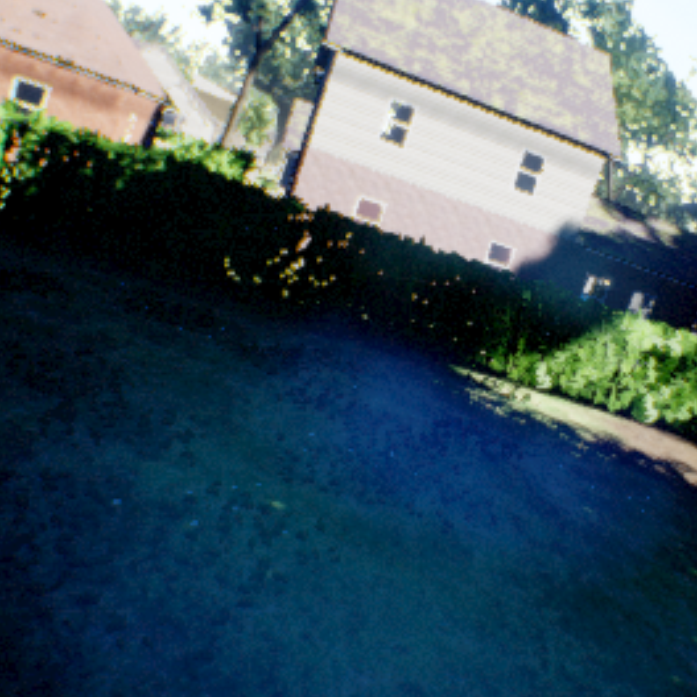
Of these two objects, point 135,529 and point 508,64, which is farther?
point 508,64

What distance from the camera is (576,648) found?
6921mm

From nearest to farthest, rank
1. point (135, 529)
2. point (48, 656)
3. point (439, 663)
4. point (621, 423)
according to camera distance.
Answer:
point (48, 656) → point (439, 663) → point (135, 529) → point (621, 423)

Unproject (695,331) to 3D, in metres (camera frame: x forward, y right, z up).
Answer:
(31.66, 13.81, 0.70)

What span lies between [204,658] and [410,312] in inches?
492

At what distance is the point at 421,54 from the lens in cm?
2950

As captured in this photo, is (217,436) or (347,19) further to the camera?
(347,19)

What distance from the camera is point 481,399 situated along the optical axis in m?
15.5

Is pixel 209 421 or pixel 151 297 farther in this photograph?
pixel 151 297

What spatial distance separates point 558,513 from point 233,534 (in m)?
4.66

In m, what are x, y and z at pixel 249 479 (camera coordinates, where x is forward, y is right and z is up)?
(8.55, -0.90, -1.26)

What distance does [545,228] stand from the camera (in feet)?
99.6

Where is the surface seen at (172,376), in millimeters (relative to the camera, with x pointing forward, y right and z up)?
(11171, -2102, -332)

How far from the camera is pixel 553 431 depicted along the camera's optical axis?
14.7 m

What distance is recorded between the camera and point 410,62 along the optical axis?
1142 inches

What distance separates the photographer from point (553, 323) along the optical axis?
18627 millimetres

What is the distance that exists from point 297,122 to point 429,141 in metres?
48.8

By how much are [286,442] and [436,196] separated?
69.8 feet

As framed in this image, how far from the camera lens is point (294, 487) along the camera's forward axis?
868cm

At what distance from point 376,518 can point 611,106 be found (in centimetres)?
2760

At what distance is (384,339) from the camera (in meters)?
18.5

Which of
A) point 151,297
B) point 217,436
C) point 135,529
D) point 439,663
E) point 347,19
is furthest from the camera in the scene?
point 347,19

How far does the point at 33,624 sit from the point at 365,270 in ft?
41.0
